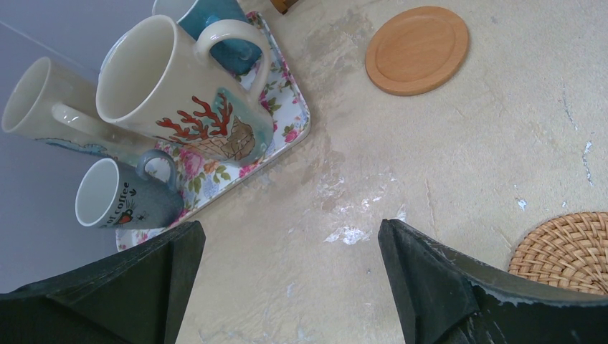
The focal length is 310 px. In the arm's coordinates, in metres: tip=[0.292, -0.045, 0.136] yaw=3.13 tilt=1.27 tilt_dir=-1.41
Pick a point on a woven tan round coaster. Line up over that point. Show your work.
Woven tan round coaster: pixel (558, 259)
Where the gripper would land: (371, 256)
Offset right in the picture ≈ 0.119 m
Offset up in the picture ≈ -0.011 m
Picture right, in the arm's axes = (cos(yaw), sin(yaw)) = (cos(3.13), sin(3.13)) = (-1.000, 0.012)
Picture up, in the arm's axes = (-sin(yaw), cos(yaw)) = (-0.012, -1.000)
Move = offset right × picture right + offset up × picture up = 0.119 × (-1.000, 0.012) + (-0.011) × (-0.012, -1.000) = (-0.119, 0.012) m
Target = tip + move = (0.292, -0.045) + (-0.119, 0.012) = (0.173, -0.033) m
Distance to move = √((-0.119)² + 0.012²) = 0.120 m
Lined up before the move (within 0.02 m)? 0.120 ≥ 0.02, so no
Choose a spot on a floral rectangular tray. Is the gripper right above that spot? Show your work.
Floral rectangular tray: pixel (208, 177)
Where the gripper would land: (371, 256)
Offset right in the picture ≈ -0.184 m
Offset up in the picture ≈ 0.100 m
Picture right, in the arm's axes = (cos(yaw), sin(yaw)) = (cos(3.13), sin(3.13)) = (-1.000, 0.012)
Picture up, in the arm's axes = (-sin(yaw), cos(yaw)) = (-0.012, -1.000)
Move = offset right × picture right + offset up × picture up = -0.184 × (-1.000, 0.012) + 0.100 × (-0.012, -1.000) = (0.183, -0.102) m
Target = tip + move = (0.292, -0.045) + (0.183, -0.102) = (0.475, -0.147) m
Distance to move = √(0.183² + (-0.102)²) = 0.210 m
Lined up (within 0.02 m)? 0.210 ≥ 0.02, so no
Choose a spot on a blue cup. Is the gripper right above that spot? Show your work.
Blue cup: pixel (233, 54)
Where the gripper would land: (371, 256)
Offset right in the picture ≈ -0.122 m
Offset up in the picture ≈ 0.219 m
Picture right, in the arm's axes = (cos(yaw), sin(yaw)) = (cos(3.13), sin(3.13)) = (-1.000, 0.012)
Picture up, in the arm's axes = (-sin(yaw), cos(yaw)) = (-0.012, -1.000)
Move = offset right × picture right + offset up × picture up = -0.122 × (-1.000, 0.012) + 0.219 × (-0.012, -1.000) = (0.119, -0.220) m
Target = tip + move = (0.292, -0.045) + (0.119, -0.220) = (0.411, -0.265) m
Distance to move = √(0.119² + (-0.220)²) = 0.250 m
Lined up (within 0.02 m)? 0.250 ≥ 0.02, so no
